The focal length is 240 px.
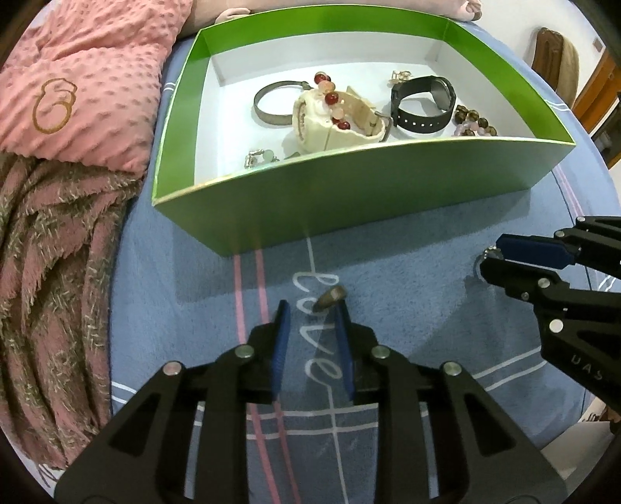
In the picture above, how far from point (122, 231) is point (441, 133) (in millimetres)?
278

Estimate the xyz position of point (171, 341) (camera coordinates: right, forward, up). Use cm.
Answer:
(-8.8, 12.4, -6.0)

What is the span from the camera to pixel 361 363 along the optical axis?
0.075m

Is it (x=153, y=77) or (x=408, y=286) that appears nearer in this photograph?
(x=408, y=286)

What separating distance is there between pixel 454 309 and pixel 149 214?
0.728ft

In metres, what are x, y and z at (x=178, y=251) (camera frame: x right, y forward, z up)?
(-0.088, 0.142, -0.003)

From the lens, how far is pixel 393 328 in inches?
4.84

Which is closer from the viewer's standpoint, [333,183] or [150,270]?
[333,183]

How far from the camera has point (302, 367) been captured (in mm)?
119

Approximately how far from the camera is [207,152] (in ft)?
0.475

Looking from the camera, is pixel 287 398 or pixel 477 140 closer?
pixel 477 140

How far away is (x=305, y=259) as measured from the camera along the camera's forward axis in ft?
0.452

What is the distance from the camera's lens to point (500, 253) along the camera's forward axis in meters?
0.123

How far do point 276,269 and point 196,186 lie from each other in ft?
0.244

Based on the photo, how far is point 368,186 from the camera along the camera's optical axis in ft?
0.324

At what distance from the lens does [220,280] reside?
135mm

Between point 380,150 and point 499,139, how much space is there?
0.213ft

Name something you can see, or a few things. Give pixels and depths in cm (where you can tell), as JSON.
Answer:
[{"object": "pink dotted pillow", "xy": [78, 85]}, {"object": "silver ring", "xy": [490, 254]}, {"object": "brownish-pink fringed blanket", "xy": [46, 271]}, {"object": "black watch", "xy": [422, 103], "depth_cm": 17.6}, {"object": "blue bedsheet", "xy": [408, 310], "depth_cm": 12.5}, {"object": "grey bangle", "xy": [271, 103]}]
